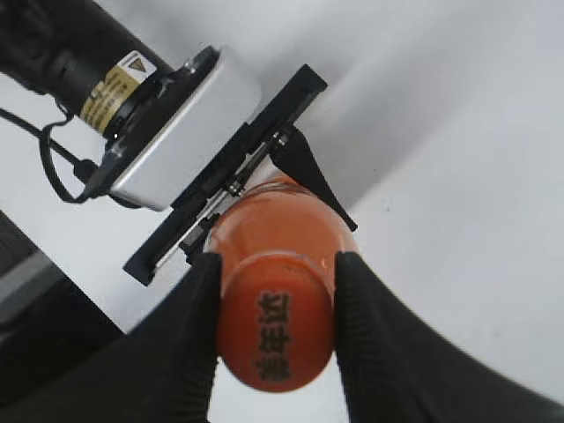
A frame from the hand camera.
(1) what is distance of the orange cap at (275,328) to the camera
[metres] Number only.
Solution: 0.104
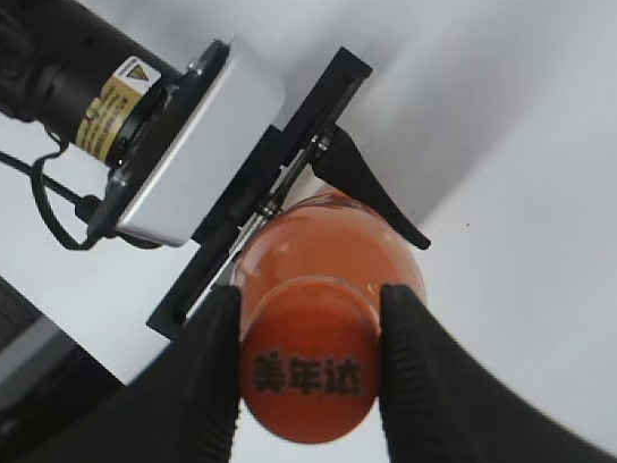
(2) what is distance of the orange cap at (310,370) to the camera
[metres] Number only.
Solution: 0.112
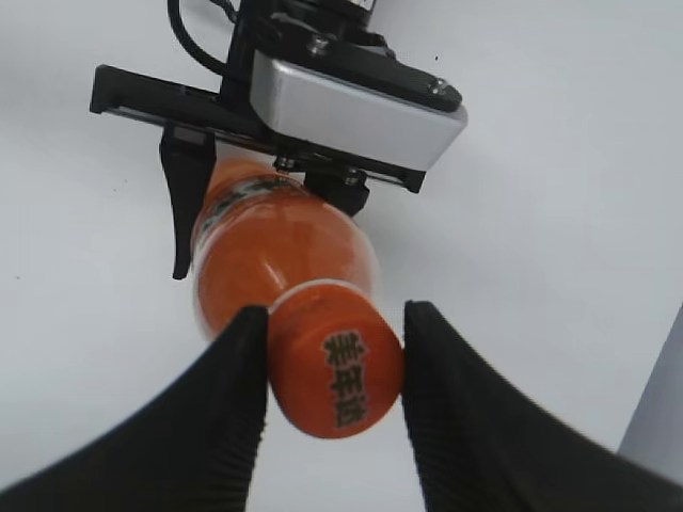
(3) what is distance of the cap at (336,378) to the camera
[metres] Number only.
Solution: 0.112
